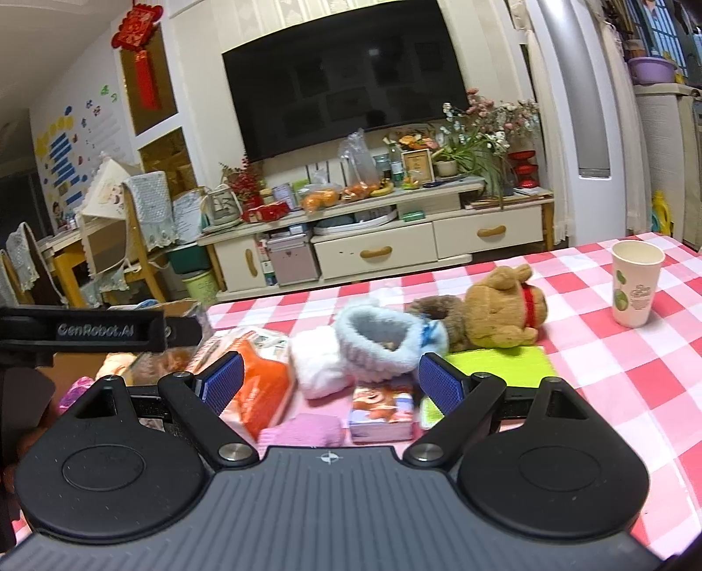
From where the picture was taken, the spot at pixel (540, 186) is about 1.279 m away.
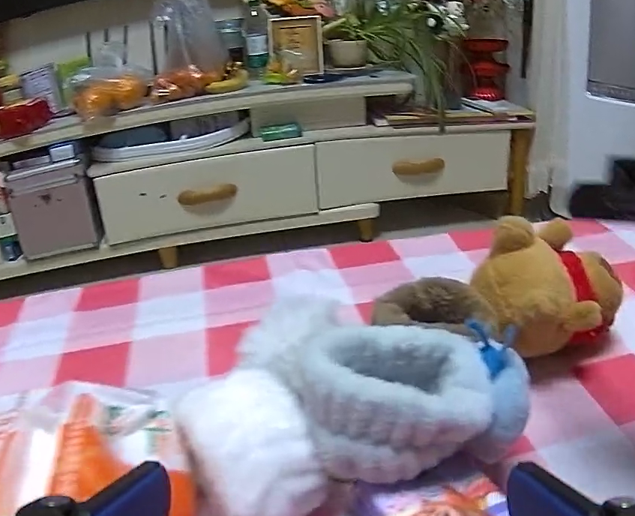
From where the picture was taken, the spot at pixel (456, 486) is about 0.202 m away.
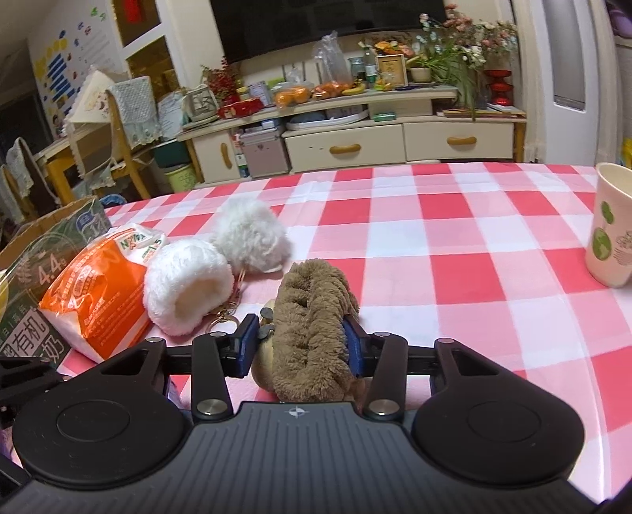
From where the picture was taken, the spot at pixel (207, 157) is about 1.410 m away.
